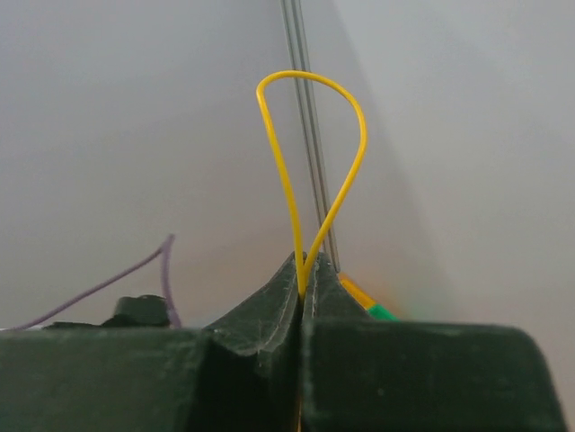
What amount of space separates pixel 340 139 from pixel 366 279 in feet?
1.196

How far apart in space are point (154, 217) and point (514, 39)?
745mm

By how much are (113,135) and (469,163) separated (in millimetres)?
656

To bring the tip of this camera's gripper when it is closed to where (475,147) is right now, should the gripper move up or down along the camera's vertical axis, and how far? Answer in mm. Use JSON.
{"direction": "up", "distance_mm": 111}

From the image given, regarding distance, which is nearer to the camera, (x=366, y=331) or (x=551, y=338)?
(x=366, y=331)

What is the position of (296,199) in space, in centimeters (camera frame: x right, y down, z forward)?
(2.7, -4.3, 100.7)

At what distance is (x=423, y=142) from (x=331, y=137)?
303 mm

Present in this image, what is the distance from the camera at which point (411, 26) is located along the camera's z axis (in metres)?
0.540

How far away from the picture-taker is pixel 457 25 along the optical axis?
467 mm

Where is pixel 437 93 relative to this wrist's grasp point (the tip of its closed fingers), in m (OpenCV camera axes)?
(0.209, -0.194, 0.388)

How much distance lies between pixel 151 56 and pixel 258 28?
0.226 m

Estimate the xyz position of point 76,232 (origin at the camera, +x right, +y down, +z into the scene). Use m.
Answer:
(-0.426, 0.034, 0.820)

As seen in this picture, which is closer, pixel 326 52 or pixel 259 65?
pixel 326 52

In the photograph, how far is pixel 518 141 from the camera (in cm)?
44.3

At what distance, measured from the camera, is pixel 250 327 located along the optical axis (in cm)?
7.7

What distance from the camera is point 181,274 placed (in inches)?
37.34

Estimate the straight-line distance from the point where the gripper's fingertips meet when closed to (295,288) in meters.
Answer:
0.043

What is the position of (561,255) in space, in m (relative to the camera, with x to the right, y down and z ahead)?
(0.336, 0.048, 0.441)

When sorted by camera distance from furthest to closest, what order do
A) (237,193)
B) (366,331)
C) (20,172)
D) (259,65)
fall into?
(237,193), (259,65), (20,172), (366,331)

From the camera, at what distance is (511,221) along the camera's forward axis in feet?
1.620

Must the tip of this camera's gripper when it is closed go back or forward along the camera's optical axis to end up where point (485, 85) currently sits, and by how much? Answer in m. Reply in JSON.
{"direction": "forward", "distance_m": 0.311}

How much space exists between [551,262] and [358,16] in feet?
1.590

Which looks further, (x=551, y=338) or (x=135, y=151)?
(x=135, y=151)

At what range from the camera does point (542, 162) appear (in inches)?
16.69

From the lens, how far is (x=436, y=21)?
19.46 inches

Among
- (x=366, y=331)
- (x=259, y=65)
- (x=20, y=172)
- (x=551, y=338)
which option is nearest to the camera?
(x=366, y=331)

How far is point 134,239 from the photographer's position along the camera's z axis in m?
0.874
